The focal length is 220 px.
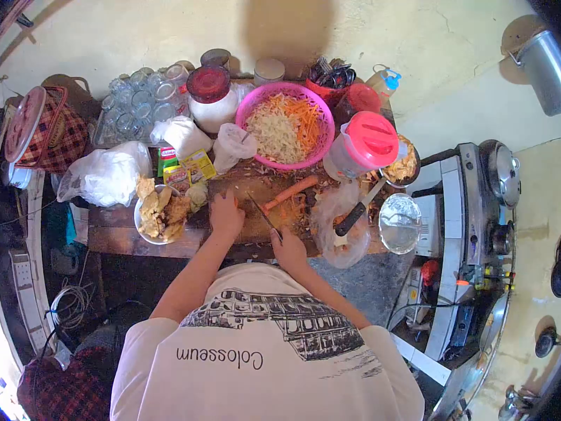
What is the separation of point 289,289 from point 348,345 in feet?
0.604

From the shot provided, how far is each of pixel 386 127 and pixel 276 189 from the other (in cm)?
32.4

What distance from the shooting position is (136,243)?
1.719ft

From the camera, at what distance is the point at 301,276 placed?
44.7 cm

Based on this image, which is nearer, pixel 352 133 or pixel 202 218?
pixel 352 133

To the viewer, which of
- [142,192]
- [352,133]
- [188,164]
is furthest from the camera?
[188,164]

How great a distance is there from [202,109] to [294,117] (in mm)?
254

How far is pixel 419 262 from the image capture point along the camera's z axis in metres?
1.362

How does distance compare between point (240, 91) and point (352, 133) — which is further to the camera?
point (240, 91)

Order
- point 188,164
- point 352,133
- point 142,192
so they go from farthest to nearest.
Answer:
point 188,164
point 142,192
point 352,133

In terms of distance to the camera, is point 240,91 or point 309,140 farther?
point 309,140

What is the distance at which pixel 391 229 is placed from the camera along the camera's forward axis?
661 mm

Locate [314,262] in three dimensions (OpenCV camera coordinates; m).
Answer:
(0.216, 0.324, 1.307)

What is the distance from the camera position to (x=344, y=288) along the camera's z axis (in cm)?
134.7

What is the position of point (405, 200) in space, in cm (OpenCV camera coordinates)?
(38.3, -3.0, 58.4)

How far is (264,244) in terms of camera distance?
1.877 feet

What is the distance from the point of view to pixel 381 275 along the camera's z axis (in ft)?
4.594

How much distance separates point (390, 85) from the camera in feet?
1.669

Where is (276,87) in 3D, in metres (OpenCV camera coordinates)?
(-0.008, -0.356, 0.552)

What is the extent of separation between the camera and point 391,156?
1.373ft

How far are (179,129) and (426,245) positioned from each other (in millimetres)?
1650

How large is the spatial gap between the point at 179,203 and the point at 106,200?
0.211 metres

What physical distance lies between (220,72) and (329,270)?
1239 millimetres
